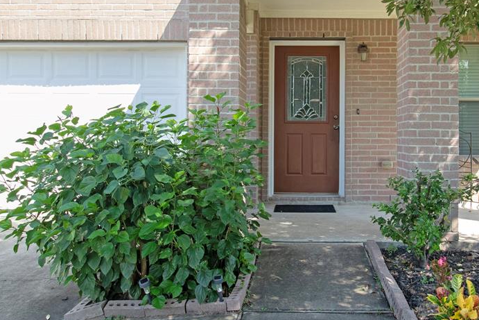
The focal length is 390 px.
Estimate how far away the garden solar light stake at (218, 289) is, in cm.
266.8
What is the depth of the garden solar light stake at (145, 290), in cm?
258.0
